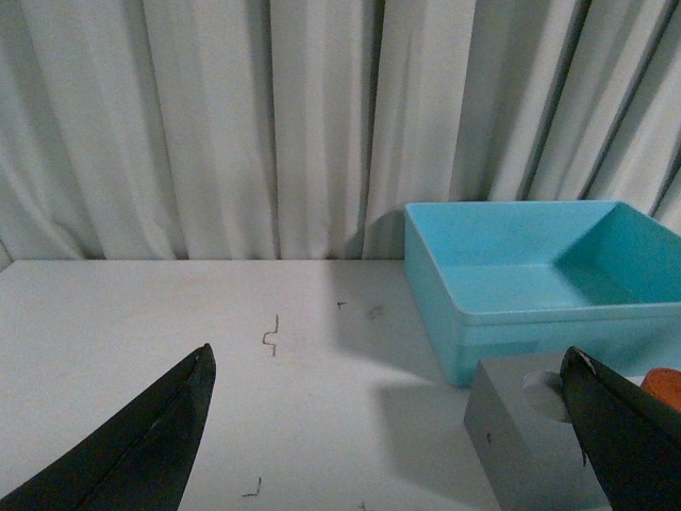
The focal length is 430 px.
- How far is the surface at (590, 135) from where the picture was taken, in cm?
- approx. 53.0 centimeters
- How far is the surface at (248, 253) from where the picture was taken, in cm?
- approx. 61.4 centimeters
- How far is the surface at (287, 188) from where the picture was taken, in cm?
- approx. 54.6 centimeters
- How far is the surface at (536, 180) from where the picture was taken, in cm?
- approx. 57.4 centimeters
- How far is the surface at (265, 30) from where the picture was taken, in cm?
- approx. 44.9 centimeters
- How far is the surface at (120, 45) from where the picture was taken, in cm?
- approx. 44.4 centimeters
